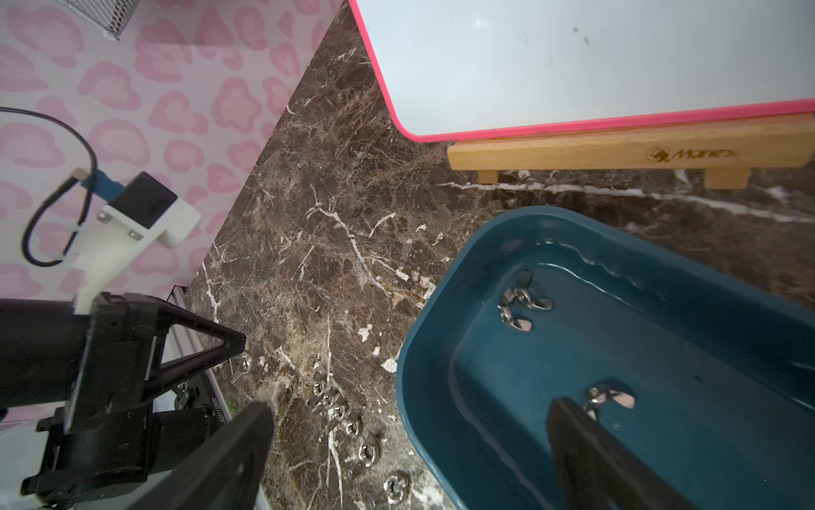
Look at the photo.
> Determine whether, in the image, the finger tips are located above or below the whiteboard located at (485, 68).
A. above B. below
B
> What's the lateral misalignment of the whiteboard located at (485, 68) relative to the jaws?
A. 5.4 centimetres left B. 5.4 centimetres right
B
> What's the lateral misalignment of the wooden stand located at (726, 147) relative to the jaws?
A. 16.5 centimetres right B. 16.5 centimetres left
A
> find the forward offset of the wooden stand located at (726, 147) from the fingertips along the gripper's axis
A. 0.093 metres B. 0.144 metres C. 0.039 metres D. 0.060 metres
A
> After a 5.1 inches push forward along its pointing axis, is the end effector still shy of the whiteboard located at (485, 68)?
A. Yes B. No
A
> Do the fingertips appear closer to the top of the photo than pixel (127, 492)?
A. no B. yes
B
